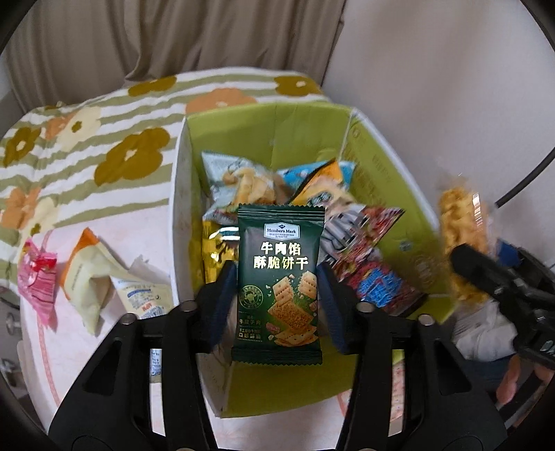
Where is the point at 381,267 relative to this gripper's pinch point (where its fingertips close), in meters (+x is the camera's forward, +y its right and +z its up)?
(0.078, 0.113, -0.025)

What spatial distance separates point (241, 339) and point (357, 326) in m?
0.063

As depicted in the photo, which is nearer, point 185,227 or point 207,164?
point 185,227

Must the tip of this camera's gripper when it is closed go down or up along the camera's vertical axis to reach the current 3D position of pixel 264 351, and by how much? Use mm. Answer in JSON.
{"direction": "down", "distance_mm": 38}

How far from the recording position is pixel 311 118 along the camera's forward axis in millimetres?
302

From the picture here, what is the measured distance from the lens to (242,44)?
89.9cm

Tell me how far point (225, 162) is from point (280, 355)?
0.226 metres

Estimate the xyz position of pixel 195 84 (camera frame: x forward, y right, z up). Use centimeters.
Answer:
(84.7, -40.2, 62.7)

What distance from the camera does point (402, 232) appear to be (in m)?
0.234

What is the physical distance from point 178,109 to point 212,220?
0.751 m

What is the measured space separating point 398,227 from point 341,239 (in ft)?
0.327

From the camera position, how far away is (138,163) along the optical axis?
0.579 m

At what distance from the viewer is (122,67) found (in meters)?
0.719

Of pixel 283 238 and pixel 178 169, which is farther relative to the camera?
pixel 178 169

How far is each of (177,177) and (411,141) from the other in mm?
832

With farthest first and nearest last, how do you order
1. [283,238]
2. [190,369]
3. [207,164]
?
[207,164], [283,238], [190,369]

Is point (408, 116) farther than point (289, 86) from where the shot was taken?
No

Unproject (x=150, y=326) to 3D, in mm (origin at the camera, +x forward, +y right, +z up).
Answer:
(66, -51, -45)

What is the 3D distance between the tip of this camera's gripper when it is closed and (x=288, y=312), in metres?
0.033

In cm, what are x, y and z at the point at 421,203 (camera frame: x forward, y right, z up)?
(20.3, 16.3, 1.1)

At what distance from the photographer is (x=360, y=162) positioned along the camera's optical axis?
0.301 metres

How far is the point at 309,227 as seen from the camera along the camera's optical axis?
11.7cm

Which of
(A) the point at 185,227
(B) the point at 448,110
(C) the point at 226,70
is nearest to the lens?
(A) the point at 185,227

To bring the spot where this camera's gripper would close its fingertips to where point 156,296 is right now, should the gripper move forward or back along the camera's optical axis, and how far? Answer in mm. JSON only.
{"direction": "forward", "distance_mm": 33}

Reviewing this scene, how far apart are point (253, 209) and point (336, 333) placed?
7.8 cm

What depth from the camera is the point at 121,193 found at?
50.8 centimetres

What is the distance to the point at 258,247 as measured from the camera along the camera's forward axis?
11.3 cm
